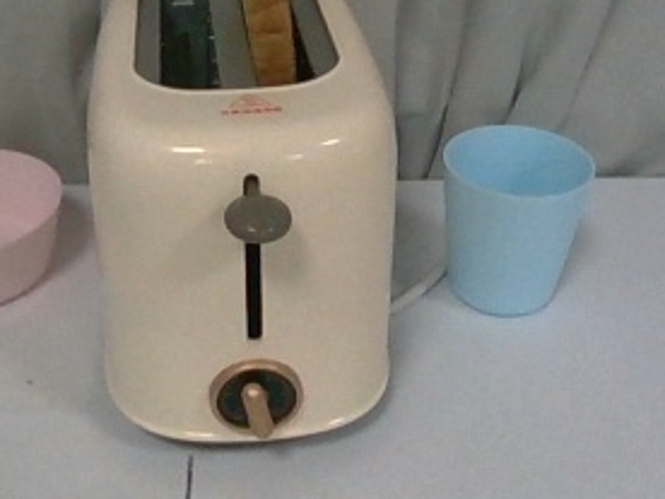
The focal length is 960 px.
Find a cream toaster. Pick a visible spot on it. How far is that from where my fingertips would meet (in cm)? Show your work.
Where the fingertips would meet: pixel (288, 388), depth ≈ 10.0 cm
Cream toaster: pixel (242, 196), depth ≈ 35.2 cm
Forward = object depth - fingertip depth = 35.2 - 10.0 = 25.2 cm
Right of the fingertips ≈ 0.3 cm
Down from the fingertips ≈ -1.4 cm
Distance = √(forward² + right² + down²) = √(25.2² + 0.3² + (-1.4)²) = 25.2 cm
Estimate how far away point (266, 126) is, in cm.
36.6
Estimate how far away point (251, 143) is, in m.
0.36
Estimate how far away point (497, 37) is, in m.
0.56
